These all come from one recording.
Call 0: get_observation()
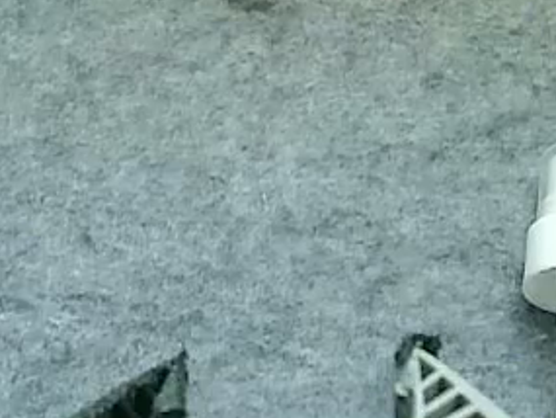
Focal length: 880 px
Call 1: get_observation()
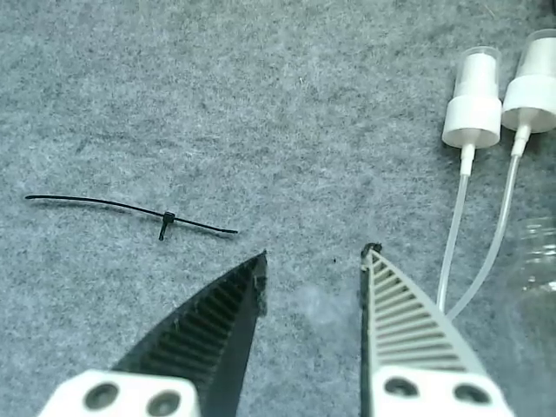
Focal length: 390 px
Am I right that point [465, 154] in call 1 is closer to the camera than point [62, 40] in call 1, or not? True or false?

true

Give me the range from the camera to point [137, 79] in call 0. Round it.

27 cm

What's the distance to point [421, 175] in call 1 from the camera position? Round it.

18 cm

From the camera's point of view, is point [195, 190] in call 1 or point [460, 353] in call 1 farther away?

point [195, 190] in call 1

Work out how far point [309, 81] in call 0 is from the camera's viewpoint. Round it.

27 cm

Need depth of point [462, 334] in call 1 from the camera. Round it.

17 cm

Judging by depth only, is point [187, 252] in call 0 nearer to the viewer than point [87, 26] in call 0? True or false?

true

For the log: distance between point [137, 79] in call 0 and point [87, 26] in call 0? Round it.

3 cm

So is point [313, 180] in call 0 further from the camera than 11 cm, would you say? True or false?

true

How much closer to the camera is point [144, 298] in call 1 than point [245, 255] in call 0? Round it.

5 cm

